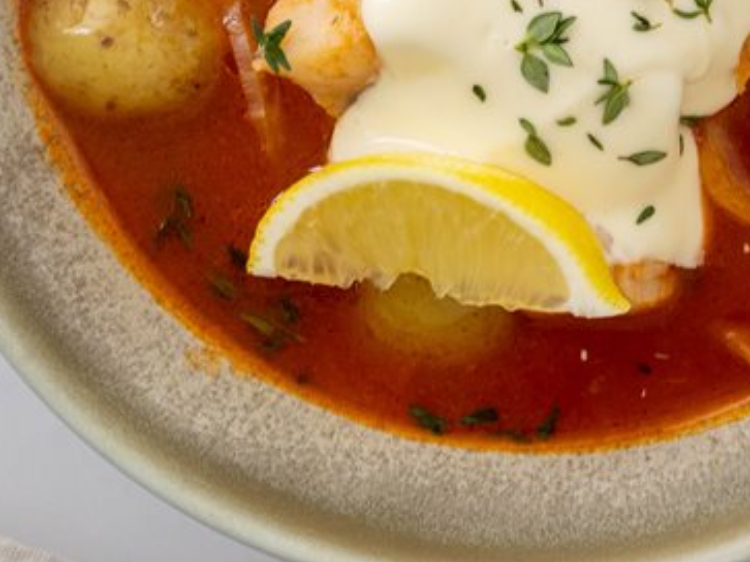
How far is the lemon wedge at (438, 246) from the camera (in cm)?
62.9
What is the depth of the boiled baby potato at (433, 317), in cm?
66.1
